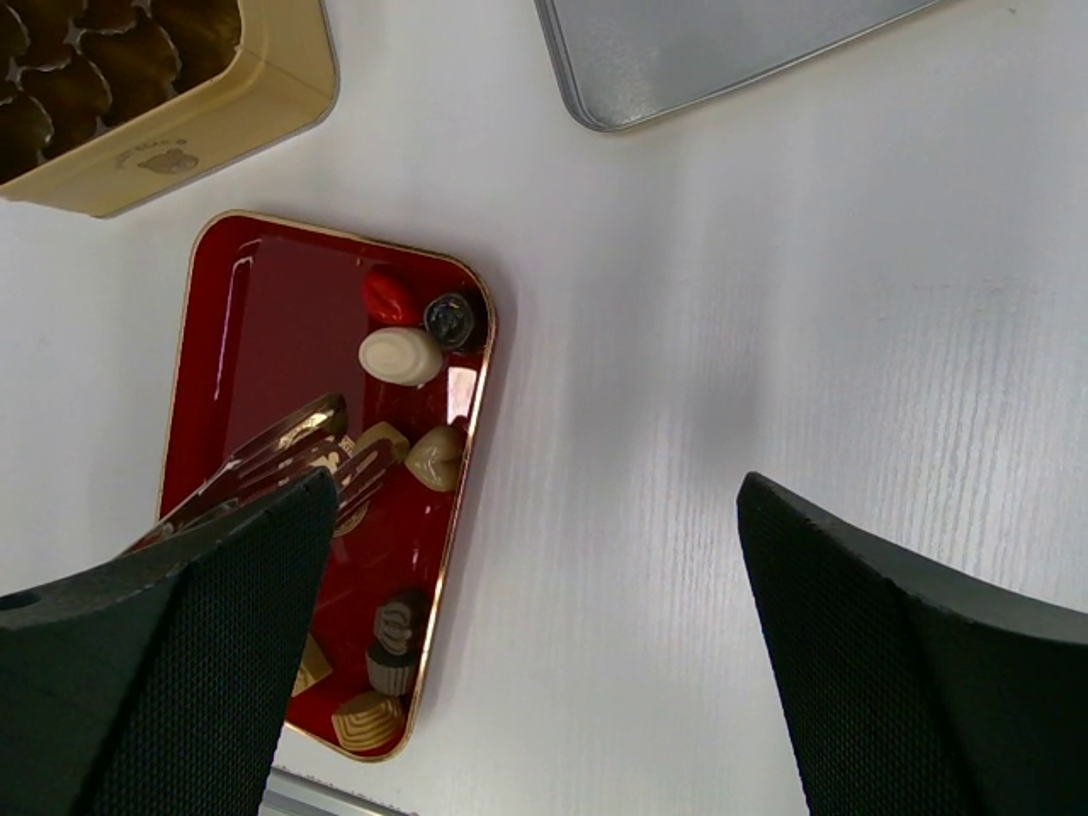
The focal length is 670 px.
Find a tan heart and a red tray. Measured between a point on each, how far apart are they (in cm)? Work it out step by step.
Tan heart: at (436, 454), depth ≈ 29.4 cm
Red tray: at (277, 323), depth ≈ 33.0 cm
Gap in the image plane ≈ 10.5 cm
Depth gap = 33.0 − 29.4 = 3.6 cm
Straight-line distance = √(gap in the image plane² + depth gap²) = √(10.5² + 3.6²) = 11.1 cm
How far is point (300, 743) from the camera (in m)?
0.351
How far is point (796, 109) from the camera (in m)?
0.246
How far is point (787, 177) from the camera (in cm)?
24.9
